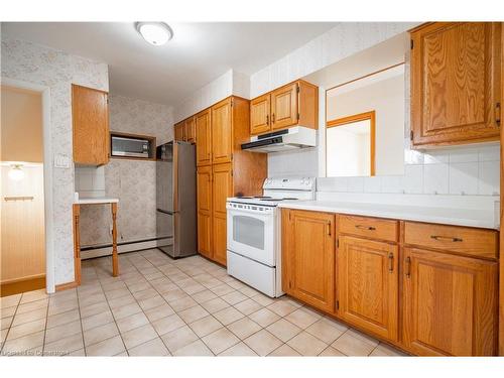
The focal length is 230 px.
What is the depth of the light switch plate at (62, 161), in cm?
237.5
